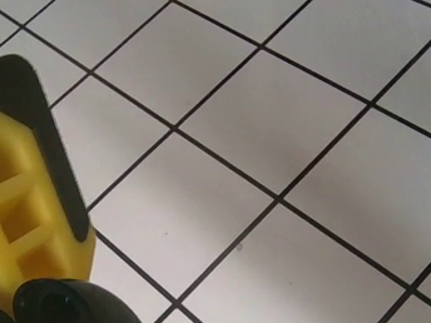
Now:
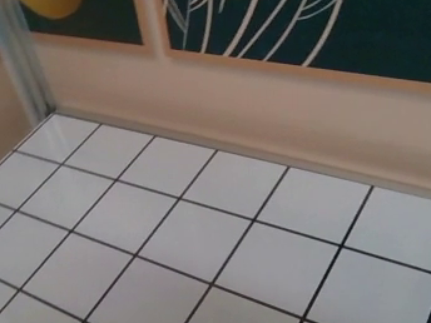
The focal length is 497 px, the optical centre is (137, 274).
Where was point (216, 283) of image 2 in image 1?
[267, 45]
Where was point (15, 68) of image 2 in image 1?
out of view
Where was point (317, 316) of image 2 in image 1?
[392, 103]
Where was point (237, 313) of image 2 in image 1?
[284, 86]
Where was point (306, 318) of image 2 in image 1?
[375, 104]
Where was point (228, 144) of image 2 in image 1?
out of view
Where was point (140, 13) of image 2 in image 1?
out of view
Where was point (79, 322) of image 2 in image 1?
[84, 72]
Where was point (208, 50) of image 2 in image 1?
out of view
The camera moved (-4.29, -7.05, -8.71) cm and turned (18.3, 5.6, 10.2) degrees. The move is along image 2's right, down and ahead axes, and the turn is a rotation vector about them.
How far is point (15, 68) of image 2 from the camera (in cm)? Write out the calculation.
In image 1: out of view, so can't triangulate
Estimated depth ≈ 78.5 cm
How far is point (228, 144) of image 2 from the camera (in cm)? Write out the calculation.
In image 1: out of view, so can't triangulate
Estimated depth ≈ 66.0 cm
